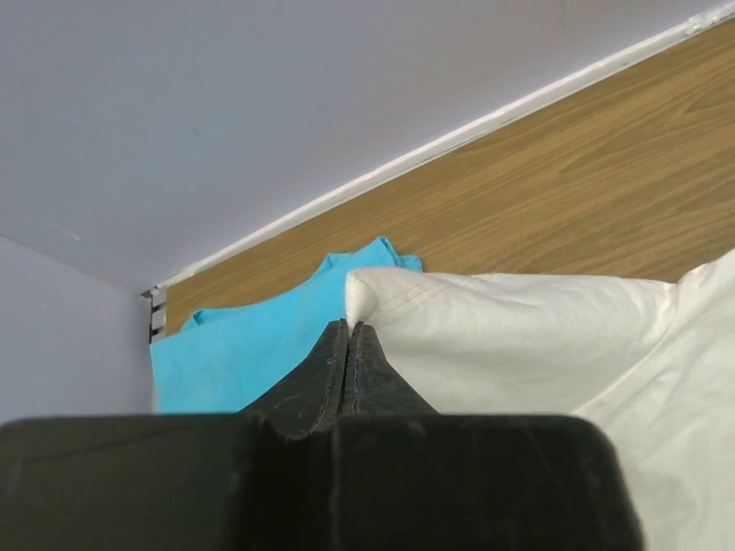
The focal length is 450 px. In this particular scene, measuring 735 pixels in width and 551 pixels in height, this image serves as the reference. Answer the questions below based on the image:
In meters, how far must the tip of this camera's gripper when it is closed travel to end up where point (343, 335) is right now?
0.021

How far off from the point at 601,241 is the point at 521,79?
16.6 centimetres

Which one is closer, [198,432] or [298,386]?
[198,432]

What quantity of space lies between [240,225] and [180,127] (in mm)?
130

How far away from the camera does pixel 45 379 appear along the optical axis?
1.303ft

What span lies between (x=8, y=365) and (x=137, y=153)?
20.9 cm

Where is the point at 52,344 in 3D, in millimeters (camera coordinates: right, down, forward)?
(-297, 59, 415)

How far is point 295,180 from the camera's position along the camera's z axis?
43.8cm

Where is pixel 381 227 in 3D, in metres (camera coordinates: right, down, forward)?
(0.010, -0.049, 0.408)

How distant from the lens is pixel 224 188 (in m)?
0.427

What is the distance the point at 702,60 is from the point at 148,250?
1.731 ft

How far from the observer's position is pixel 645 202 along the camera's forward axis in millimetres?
322

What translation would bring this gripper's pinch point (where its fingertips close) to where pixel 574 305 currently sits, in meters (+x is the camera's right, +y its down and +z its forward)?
(0.126, -0.002, 0.115)

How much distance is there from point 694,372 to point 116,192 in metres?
0.458

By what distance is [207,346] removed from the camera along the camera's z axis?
1.341 feet

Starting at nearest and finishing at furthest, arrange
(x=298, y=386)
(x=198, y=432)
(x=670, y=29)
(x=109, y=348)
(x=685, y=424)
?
1. (x=198, y=432)
2. (x=298, y=386)
3. (x=685, y=424)
4. (x=670, y=29)
5. (x=109, y=348)

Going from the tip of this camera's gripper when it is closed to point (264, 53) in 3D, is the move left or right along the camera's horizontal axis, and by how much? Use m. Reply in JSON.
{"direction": "left", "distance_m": 0.070}

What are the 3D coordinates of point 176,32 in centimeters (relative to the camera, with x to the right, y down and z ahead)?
(-12.9, -16.5, 29.5)

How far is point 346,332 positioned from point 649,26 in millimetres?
407

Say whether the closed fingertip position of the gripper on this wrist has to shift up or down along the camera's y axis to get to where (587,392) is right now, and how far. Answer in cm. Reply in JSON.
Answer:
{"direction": "down", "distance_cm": 5.0}

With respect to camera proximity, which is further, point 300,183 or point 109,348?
point 109,348

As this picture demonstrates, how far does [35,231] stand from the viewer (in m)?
0.413

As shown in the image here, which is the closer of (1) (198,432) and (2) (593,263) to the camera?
(1) (198,432)

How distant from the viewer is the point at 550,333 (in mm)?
252

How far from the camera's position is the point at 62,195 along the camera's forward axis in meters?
0.387

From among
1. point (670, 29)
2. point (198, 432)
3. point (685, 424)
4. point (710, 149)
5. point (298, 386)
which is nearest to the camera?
point (198, 432)

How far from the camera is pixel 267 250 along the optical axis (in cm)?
45.5
